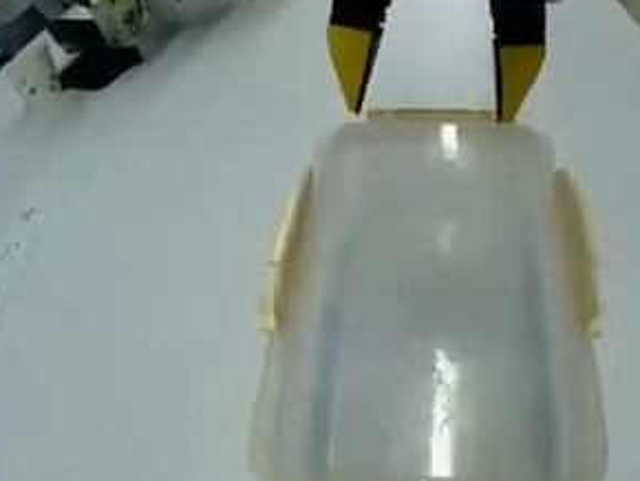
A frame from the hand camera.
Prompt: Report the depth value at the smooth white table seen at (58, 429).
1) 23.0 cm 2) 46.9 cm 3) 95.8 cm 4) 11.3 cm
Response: 1)

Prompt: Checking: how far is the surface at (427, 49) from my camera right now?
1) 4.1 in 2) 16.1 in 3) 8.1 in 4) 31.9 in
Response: 2)

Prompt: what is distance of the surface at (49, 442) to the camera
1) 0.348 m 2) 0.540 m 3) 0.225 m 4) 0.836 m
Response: 3)

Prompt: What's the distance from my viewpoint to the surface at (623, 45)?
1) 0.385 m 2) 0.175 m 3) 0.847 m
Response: 1)

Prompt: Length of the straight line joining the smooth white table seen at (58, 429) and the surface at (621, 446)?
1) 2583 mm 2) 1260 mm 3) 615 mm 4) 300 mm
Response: 4)

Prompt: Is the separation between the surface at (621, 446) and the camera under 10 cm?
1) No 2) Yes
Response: 1)

